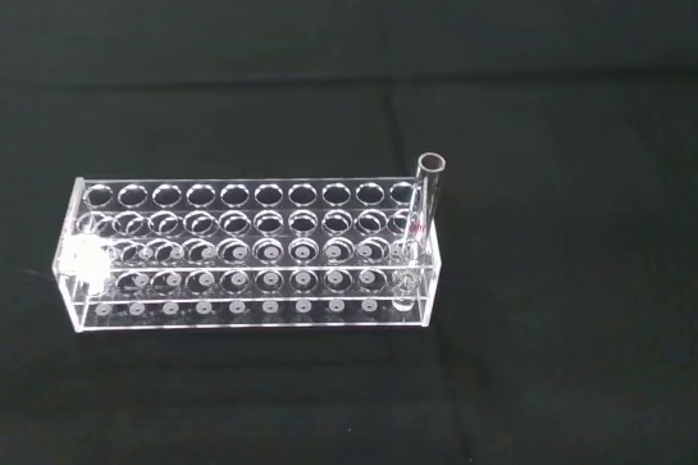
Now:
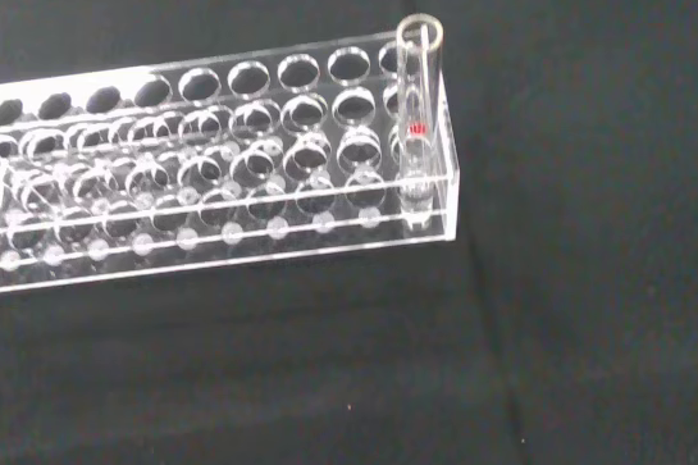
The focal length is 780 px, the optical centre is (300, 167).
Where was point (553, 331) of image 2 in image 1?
[494, 392]
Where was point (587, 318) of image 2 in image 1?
[517, 386]
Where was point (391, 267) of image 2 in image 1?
[383, 340]
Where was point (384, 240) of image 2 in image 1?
[377, 320]
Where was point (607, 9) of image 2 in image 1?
[535, 191]
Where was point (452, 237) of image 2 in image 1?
[426, 324]
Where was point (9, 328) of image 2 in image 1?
[96, 356]
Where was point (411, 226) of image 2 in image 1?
[399, 309]
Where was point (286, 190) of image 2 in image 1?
[311, 279]
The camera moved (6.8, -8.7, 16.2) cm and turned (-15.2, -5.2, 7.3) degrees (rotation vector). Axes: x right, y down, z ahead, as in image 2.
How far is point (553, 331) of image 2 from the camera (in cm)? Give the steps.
Match in image 1: (494, 392)
Lens distortion: small
Without the rotation = (494, 392) rotated by (15.2, 5.2, -7.3) degrees = (577, 152)
Disparity in y = 152 - 331 = -179 px
Pixels from centre = 152 - 167 = -15 px
Depth = (focal length × move down - pixels from centre × move ahead) / disparity = (780 × (-8.7) - (-15) × 16.2) / (-179) = (-6786 - (-243)) / (-179) = -6543 / (-179) = 36.6 cm
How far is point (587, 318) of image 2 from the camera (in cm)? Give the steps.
Match in image 1: (517, 386)
Lens distortion: small
Without the rotation = (517, 386) rotated by (15.2, 5.2, -7.3) degrees = (600, 144)
Disparity in y = 144 - 318 = -174 px
Pixels from centre = 144 - 167 = -23 px
Depth = (focal length × move down - pixels from centre × move ahead) / disparity = (780 × (-8.7) - (-23) × 16.2) / (-174) = (-6786 - (-372.6)) / (-174) = -6413.4 / (-174) = 36.9 cm
